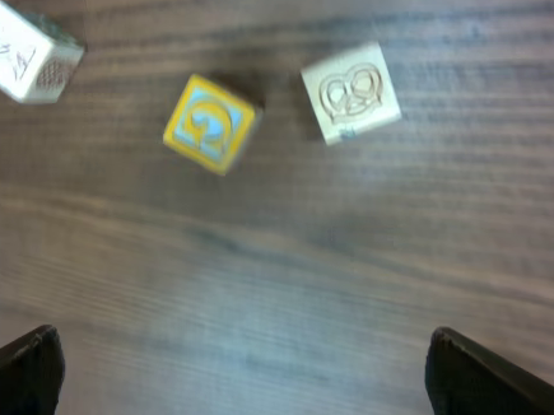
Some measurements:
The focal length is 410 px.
Input: With y pointing up, when moving the mouse from the yellow wooden cube at <213, 122> to the pale cream wooden cube at <26, 54>, is the vertical offset negative or positive?
Output: Positive.
Input: If you stuck a marker halfway between the yellow wooden cube at <213, 122> and the pale cream wooden cube at <26, 54>, which side of the marker would the pale cream wooden cube at <26, 54> be on, left or right?
Output: Left.
Input: Suppose you tipped the photo onto its side so its top edge faced right. Which of the yellow wooden cube at <213, 122> or the pale cream wooden cube at <26, 54> would sit nearer the right edge?
Output: The pale cream wooden cube.
Input: To touch the yellow wooden cube at <213, 122> and then the pale cream wooden cube at <26, 54>, should the gripper travel to the right or left?
Output: Left.
